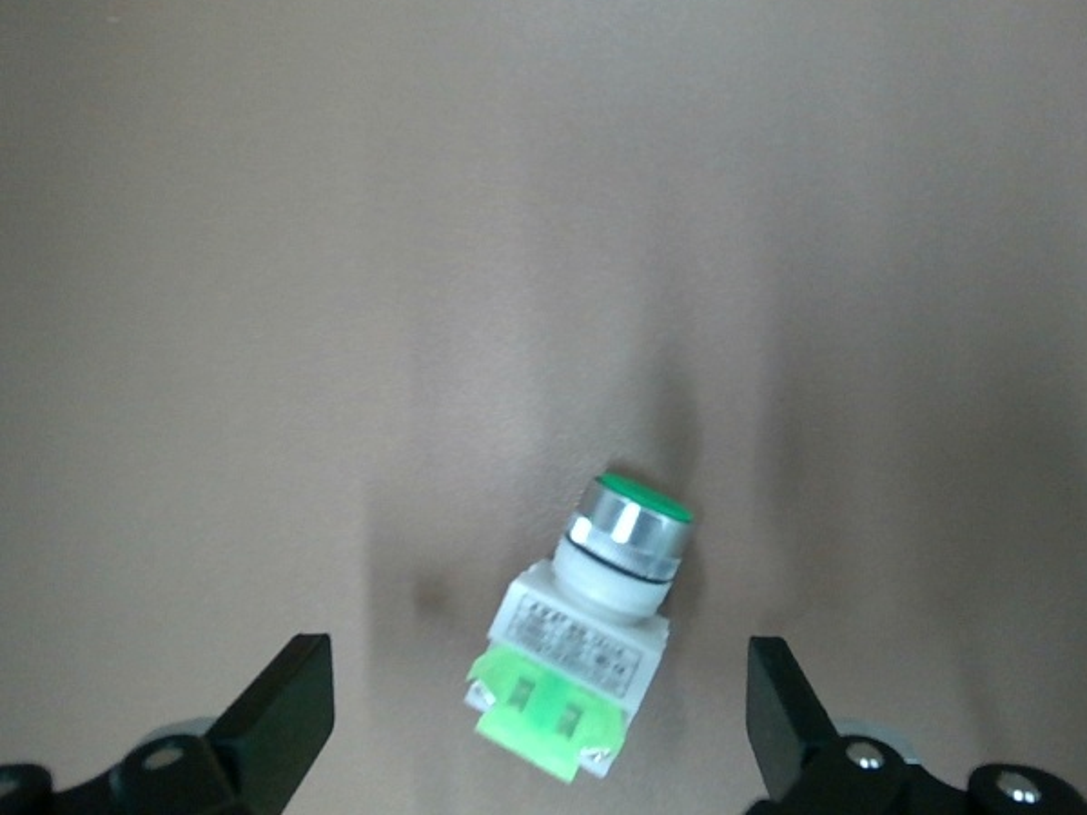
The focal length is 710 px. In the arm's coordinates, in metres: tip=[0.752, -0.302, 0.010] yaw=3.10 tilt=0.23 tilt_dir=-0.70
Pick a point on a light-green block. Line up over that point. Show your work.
Light-green block: pixel (552, 710)
Spot straight below the gripper: (542, 653)
Error right in the picture ≈ 0.004 m
Error up in the picture ≈ -0.009 m
Picture right, in the arm's axes = (cos(yaw), sin(yaw)) = (cos(3.10), sin(3.10)) = (-0.999, 0.042)
Picture up, in the arm's axes = (-sin(yaw), cos(yaw)) = (-0.042, -0.999)
Move = error right × picture right + error up × picture up = 0.004 × (-0.999, 0.042) + (-0.009) × (-0.042, -0.999) = (-0.004, 0.009) m
New position = tip + move = (0.752, -0.302) + (-0.004, 0.009) = (0.748, -0.293) m
Length of the move = √((-0.004)² + 0.009²) = 0.010 m
Lined up to begin with (within 0.02 m)? 0.010 < 0.02, so yes
